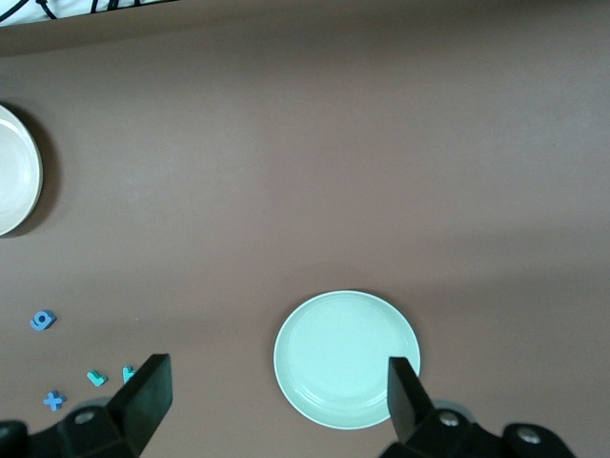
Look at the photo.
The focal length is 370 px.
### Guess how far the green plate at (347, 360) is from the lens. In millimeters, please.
520mm

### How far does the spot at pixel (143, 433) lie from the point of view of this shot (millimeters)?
123mm

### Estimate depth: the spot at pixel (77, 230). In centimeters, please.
53.4cm

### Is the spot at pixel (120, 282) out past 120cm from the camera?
no

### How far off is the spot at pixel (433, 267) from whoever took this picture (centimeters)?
50.0cm

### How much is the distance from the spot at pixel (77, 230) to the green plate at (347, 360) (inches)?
17.0in

